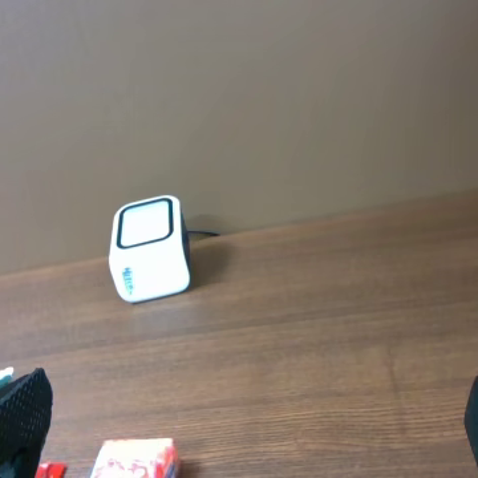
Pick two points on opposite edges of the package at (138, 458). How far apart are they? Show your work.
Real size: about 5.0 cm
Edge pixels: (97, 458), (177, 458)
Apparent size = 177 - 97 = 80 px
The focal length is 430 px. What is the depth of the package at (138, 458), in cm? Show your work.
Depth = focal length * real size / apparent size = 430 * 5.0 / 80 = 26.9 cm
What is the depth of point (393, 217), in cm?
58.3
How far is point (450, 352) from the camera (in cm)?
34.4
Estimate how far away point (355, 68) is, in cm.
54.1
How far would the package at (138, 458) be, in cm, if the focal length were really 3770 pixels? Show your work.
Depth = focal length * real size / apparent size = 3770 * 5.0 / 80 = 235.6 cm
